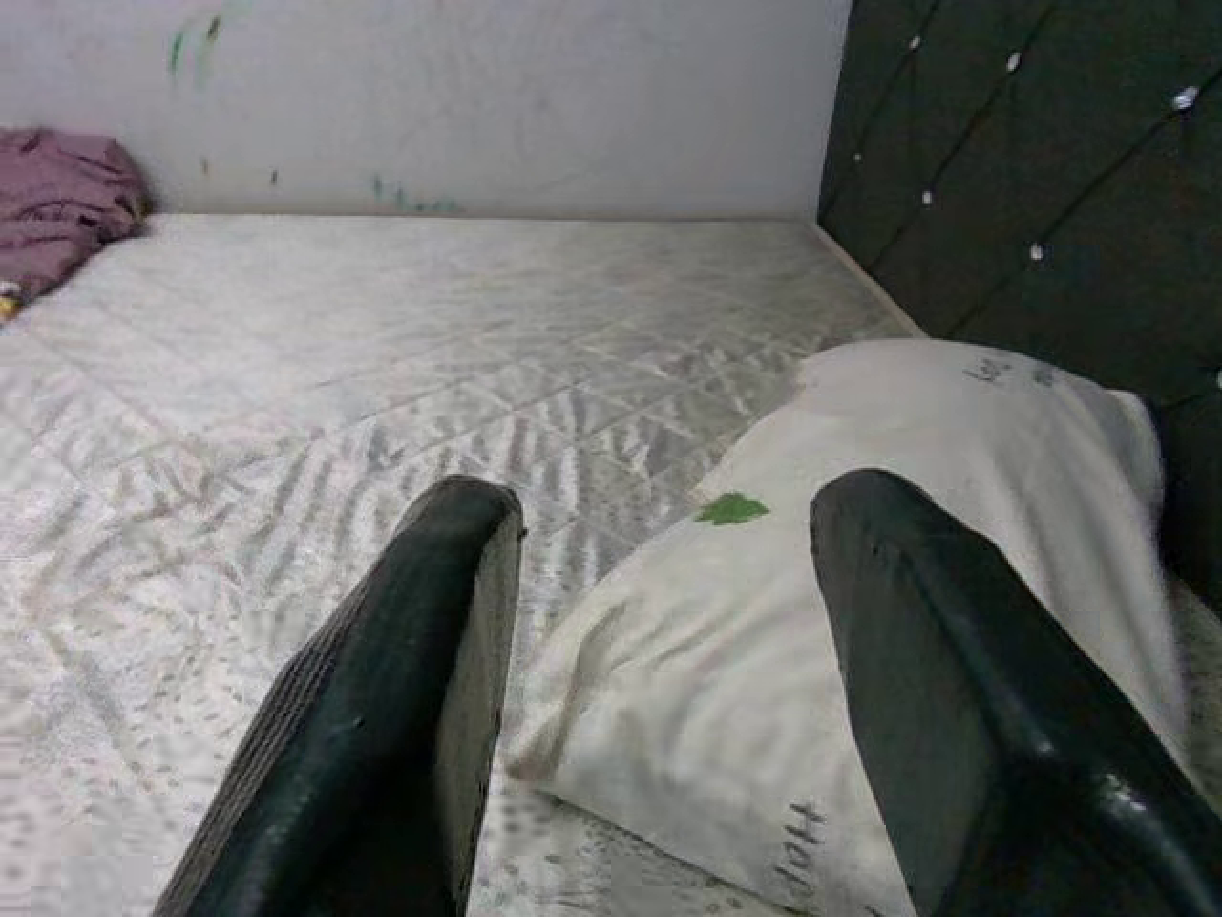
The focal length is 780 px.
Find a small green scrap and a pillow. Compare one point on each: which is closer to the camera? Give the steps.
Small green scrap: at (732, 507), depth ~ 52.7 cm
Pillow: at (684, 715), depth ~ 42.5 cm
Compare the depths: 42.5 < 52.7
Closer: pillow
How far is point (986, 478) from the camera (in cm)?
51.4
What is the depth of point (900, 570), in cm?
7.8
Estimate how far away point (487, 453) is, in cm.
81.3
